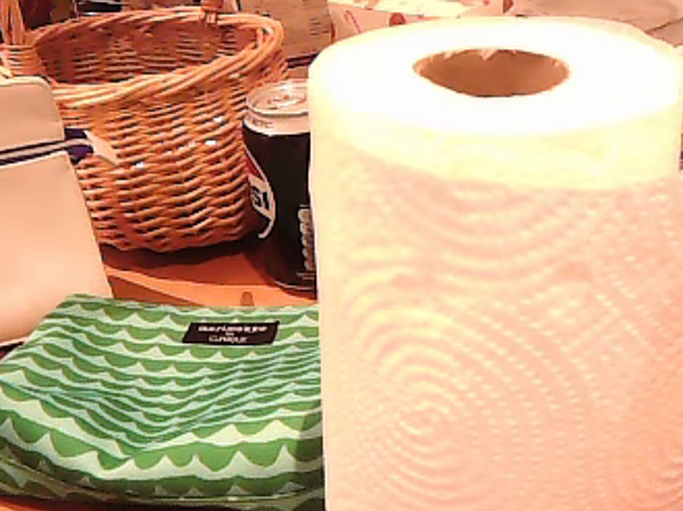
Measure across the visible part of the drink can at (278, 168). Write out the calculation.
Real size ≈ 12.0 cm
Edges: (275, 84), (283, 286)
Size in the image = √((283 - 275)² + (286 - 84)²) = 202 px
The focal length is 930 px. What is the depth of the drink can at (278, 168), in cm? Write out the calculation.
Distance from the camera = focal length · real size / size in the image = 930 · 12.0 / 202 = 55.2 cm
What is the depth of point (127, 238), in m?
0.616
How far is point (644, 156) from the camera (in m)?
0.209
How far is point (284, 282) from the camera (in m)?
0.582
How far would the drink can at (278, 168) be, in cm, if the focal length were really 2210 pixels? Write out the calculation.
Distance from the camera = focal length · real size / size in the image = 2210 · 12.0 / 202 = 131.3 cm
